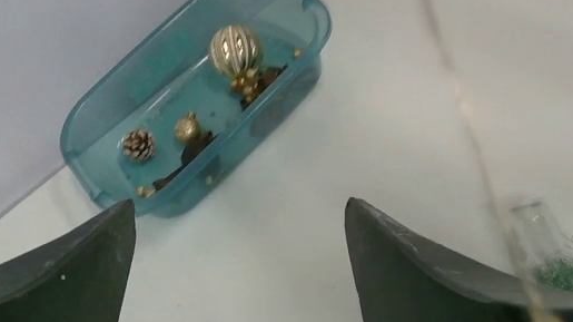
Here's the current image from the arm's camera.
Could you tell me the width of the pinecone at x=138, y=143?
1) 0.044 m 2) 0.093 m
1)

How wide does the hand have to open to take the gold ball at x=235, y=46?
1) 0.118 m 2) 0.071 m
2)

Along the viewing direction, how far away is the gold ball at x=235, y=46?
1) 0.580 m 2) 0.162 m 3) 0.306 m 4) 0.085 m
1)

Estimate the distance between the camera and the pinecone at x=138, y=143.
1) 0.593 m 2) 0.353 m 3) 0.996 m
1)

